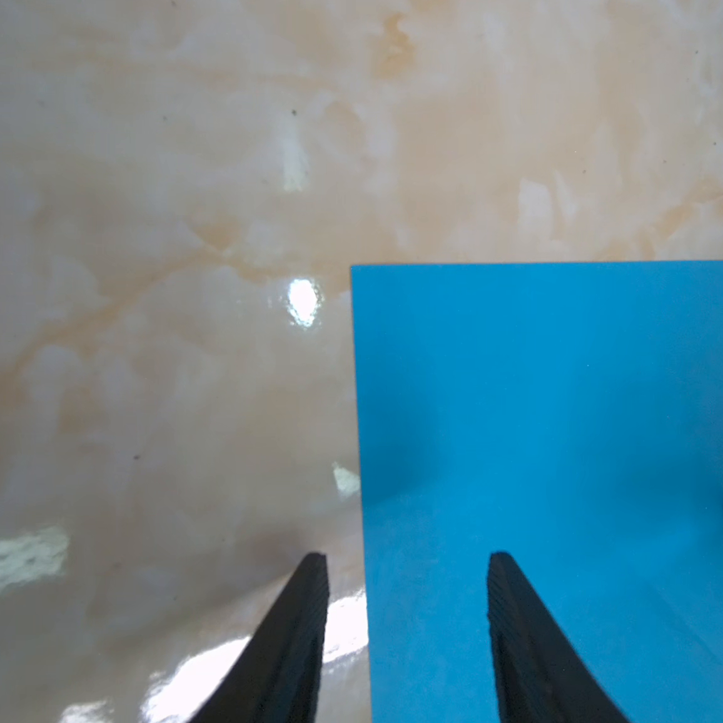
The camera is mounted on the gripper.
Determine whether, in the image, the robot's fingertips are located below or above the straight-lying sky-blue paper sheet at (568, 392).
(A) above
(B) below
(B) below
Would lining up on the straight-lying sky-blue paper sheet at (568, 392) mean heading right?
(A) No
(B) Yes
(B) Yes
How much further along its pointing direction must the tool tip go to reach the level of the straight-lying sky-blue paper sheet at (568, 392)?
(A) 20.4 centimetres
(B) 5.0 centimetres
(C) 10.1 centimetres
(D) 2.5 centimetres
(B) 5.0 centimetres
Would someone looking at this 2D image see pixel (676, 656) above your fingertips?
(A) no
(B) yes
(A) no
